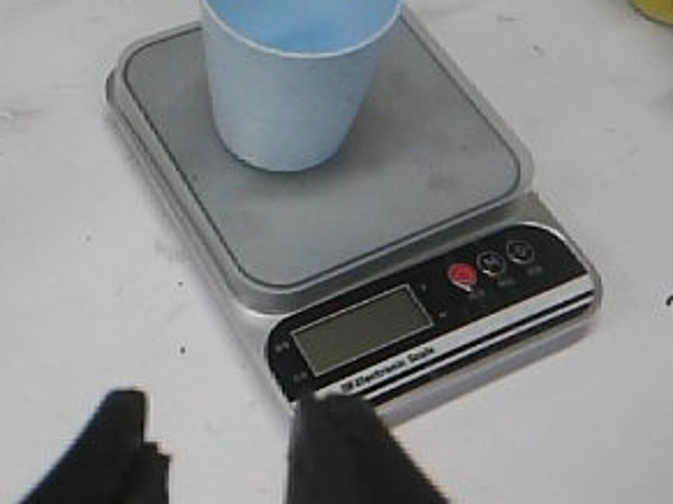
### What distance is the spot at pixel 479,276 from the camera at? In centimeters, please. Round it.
46 centimeters

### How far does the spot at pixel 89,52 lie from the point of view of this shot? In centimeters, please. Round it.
54 centimeters

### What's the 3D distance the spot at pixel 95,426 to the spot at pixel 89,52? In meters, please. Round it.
0.45 meters

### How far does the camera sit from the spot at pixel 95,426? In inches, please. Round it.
4 inches

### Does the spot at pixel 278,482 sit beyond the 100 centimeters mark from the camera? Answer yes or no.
no

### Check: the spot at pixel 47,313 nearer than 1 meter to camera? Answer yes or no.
yes

